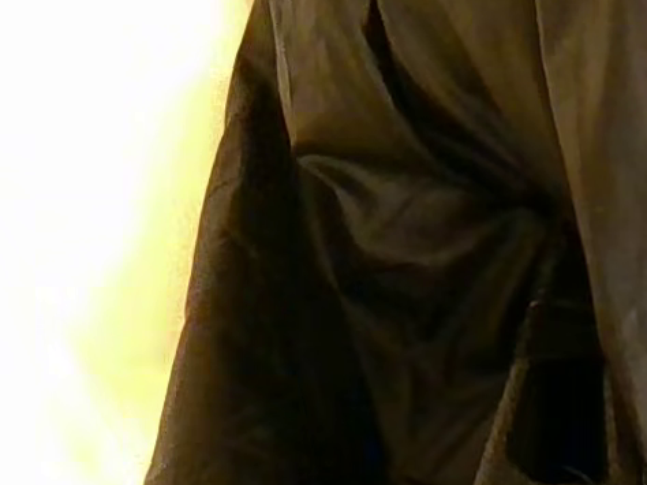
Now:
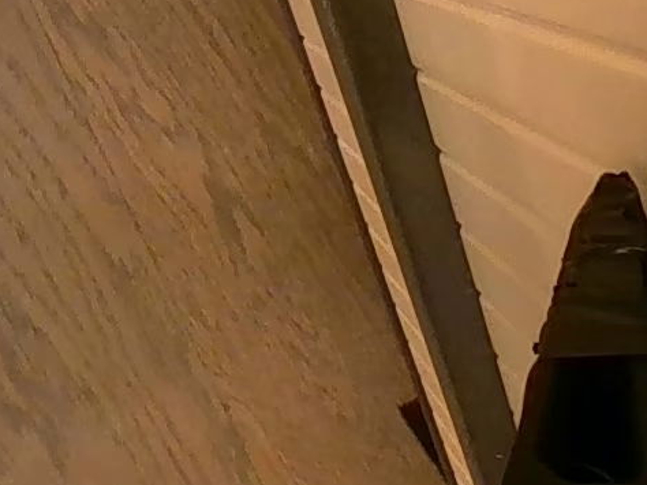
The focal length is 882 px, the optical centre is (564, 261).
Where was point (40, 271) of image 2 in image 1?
out of view
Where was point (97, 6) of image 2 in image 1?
out of view
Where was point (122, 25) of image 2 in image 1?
out of view
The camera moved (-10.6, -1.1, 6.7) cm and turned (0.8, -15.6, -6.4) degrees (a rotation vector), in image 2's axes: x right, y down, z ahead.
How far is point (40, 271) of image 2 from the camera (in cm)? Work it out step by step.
Match in image 1: out of view, so can't triangulate
Depth by eye ≈ 44.7 cm
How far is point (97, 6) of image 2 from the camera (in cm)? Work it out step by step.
Match in image 1: out of view, so can't triangulate
Depth by eye ≈ 41.8 cm
